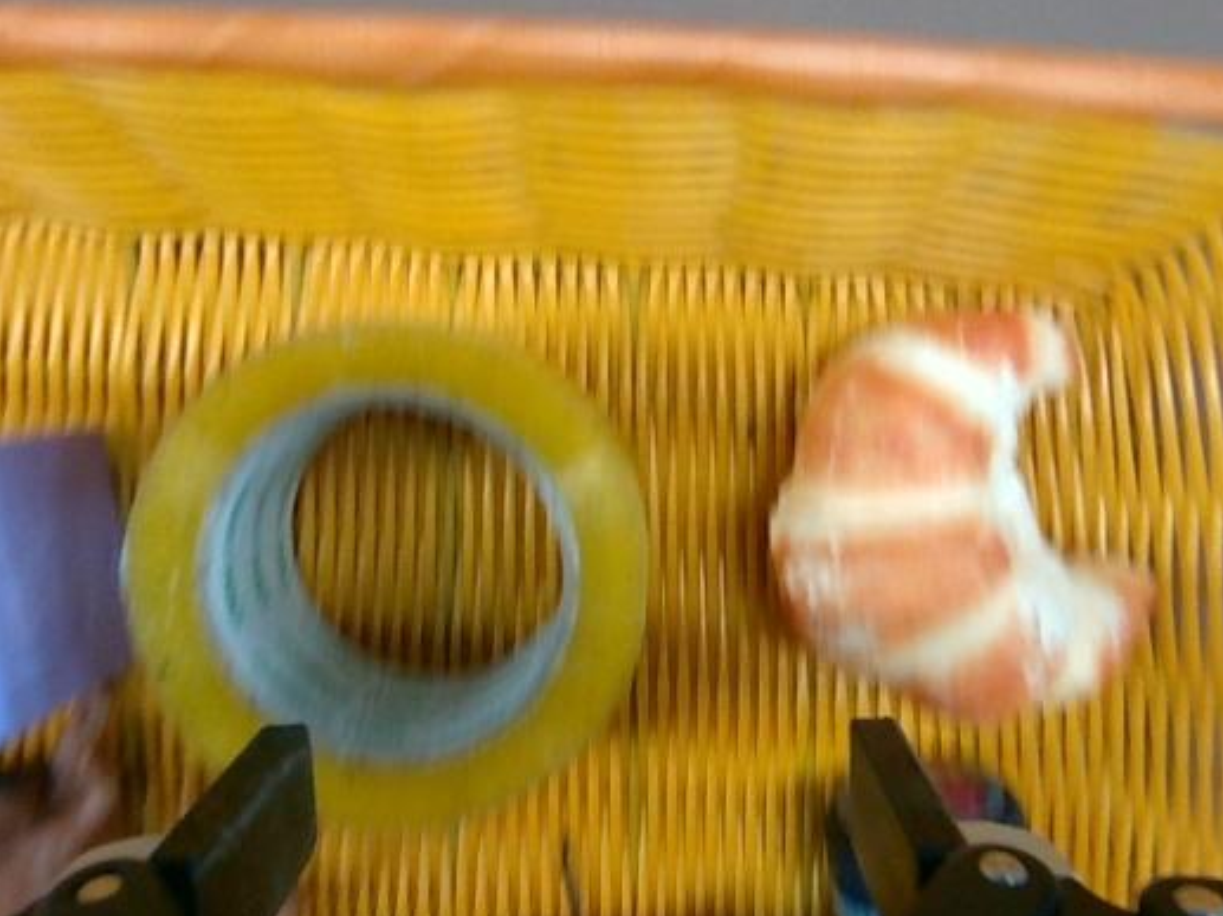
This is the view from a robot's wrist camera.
Would pushing the tape seen at (415, 751) away from the croissant seen at (919, 573) send it rightward in this image?
no
Seen through the front of a slide of this image, which side holds the tape seen at (415, 751), right or left?
left
Is the left half of the image free of the croissant seen at (919, 573)?
yes
